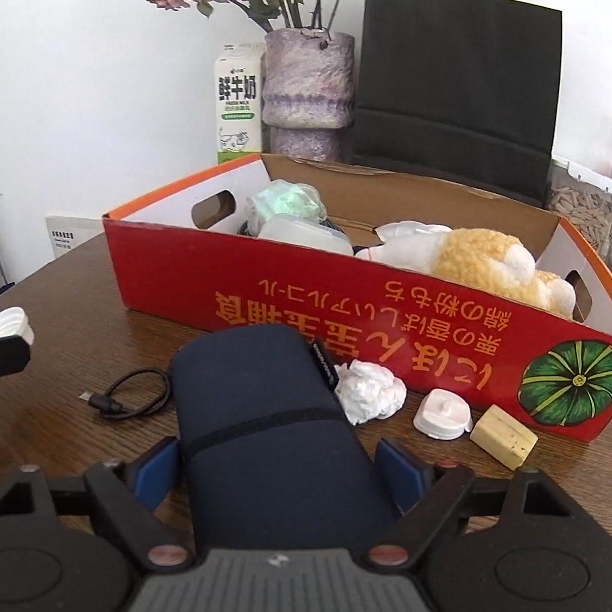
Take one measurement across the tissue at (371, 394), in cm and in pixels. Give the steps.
Real size ≈ 2.6 cm
Edge pixels: (364, 361), (376, 417)
Apparent size = √((376 − 364)² + (417 − 361)²) = 57 px
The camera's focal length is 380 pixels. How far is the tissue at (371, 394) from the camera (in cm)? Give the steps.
Depth = focal length × real size / apparent size = 380 × 2.6 / 57 = 17.3 cm
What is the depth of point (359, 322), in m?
0.17
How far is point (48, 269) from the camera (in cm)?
31.4
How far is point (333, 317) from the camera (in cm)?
17.9
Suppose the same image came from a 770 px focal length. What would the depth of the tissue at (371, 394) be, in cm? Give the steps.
Depth = focal length × real size / apparent size = 770 × 2.6 / 57 = 35.1 cm
